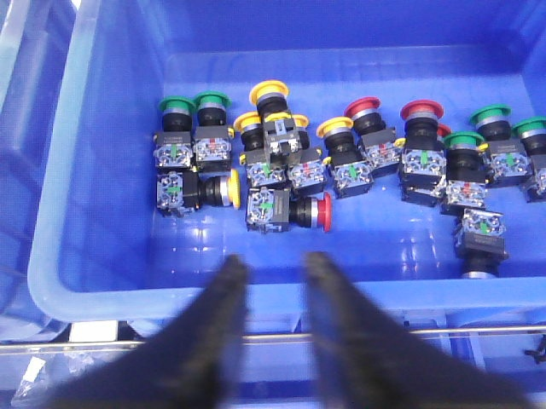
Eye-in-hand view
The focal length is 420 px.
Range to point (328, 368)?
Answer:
8.9 centimeters
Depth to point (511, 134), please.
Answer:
41.8 centimeters
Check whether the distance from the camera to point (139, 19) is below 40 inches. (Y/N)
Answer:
Y
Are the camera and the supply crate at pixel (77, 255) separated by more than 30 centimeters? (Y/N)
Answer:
N
